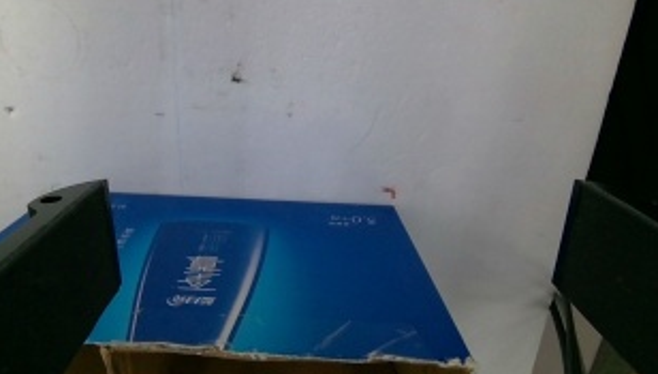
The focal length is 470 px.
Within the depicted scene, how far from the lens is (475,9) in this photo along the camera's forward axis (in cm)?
30.6

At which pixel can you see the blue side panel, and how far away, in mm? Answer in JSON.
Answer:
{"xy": [278, 283], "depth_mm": 235}

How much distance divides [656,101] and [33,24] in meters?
0.487

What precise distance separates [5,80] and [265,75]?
6.79 inches

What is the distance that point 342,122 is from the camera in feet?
1.064

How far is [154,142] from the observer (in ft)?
1.033

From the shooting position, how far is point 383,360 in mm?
192

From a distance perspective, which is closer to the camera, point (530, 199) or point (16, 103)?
point (16, 103)

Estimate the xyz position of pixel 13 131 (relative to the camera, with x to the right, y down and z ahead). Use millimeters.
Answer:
(-217, -38, 302)

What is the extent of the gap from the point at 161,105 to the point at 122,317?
15.9cm

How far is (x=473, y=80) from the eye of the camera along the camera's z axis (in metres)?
0.323

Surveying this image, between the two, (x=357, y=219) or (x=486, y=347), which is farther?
(x=486, y=347)

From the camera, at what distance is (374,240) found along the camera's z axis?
0.291 m

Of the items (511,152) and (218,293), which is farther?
(511,152)

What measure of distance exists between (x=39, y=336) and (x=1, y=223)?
0.325 metres

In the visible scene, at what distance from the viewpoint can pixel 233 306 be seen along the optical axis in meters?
0.212

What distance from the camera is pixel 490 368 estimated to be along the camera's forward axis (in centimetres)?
41.9

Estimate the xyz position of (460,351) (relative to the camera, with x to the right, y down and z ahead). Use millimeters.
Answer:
(55, 70, 201)
